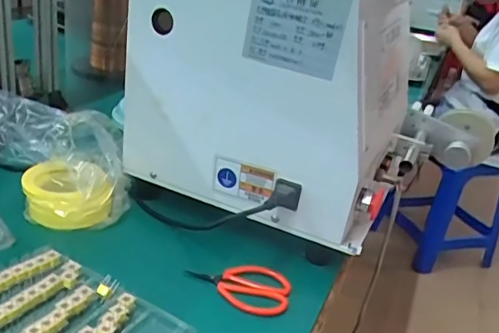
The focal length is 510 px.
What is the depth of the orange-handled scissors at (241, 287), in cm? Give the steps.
Opposite edges: (185, 272), (289, 296)
True size parallel to the image plane: about 11.8 cm
Size in pixels = sqrt((289 - 185)^2 + (296 - 272)^2) = 107 px
Distance = focal length * true size / size in pixels = 510 * 11.8 / 107 = 56.2 cm
